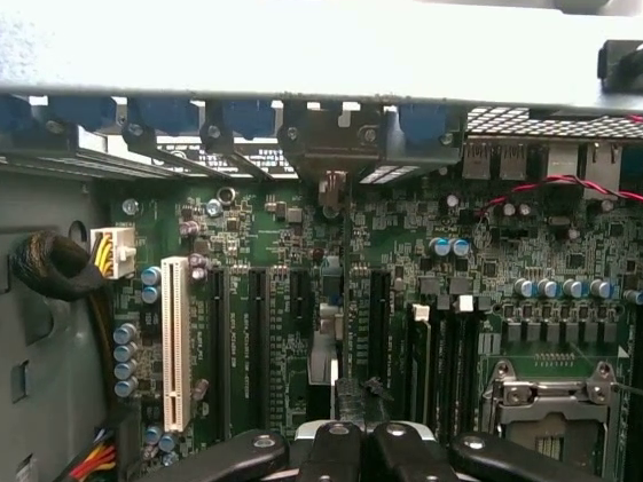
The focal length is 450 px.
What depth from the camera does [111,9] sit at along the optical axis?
0.08 meters

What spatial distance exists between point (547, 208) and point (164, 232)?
0.20 meters

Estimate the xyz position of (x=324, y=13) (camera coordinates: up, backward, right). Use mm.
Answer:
(39, -77, 1)

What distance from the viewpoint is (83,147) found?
0.12m

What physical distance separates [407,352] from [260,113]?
0.16 meters

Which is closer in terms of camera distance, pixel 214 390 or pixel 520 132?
pixel 520 132

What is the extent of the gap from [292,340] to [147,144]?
14.0 centimetres

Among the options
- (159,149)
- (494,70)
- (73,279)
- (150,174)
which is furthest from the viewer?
(150,174)

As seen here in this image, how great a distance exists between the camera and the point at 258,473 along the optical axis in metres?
0.09

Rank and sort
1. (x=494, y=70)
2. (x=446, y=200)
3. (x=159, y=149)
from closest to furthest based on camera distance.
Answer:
(x=494, y=70)
(x=159, y=149)
(x=446, y=200)

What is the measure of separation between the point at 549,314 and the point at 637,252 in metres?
0.06

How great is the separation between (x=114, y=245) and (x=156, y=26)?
0.15 m

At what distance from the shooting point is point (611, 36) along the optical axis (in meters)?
0.08

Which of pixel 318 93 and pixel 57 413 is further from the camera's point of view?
pixel 57 413

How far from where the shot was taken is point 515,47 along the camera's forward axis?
78 millimetres

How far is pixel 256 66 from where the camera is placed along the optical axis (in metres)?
0.08

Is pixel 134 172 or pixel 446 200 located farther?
pixel 446 200

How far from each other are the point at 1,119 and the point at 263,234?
13.0 cm

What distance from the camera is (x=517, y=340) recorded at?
0.23 m

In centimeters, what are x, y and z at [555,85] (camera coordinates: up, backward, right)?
(2.8, -7.8, 4.1)

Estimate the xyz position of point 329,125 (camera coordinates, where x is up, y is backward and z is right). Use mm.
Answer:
(30, -117, 2)

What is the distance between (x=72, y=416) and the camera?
20.8cm

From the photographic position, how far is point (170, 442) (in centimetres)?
23.0
